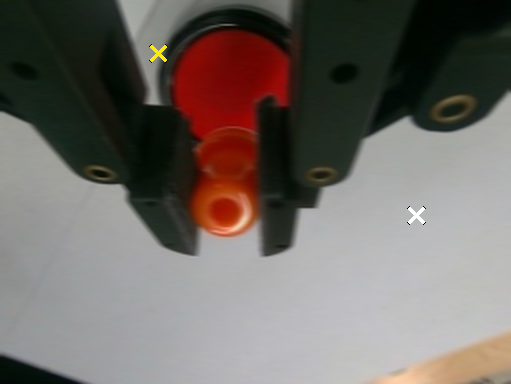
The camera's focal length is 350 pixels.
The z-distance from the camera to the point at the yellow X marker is 152 millimeters.
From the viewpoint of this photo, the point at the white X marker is 194 millimeters away.
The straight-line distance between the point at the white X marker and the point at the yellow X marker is 157 millimeters.
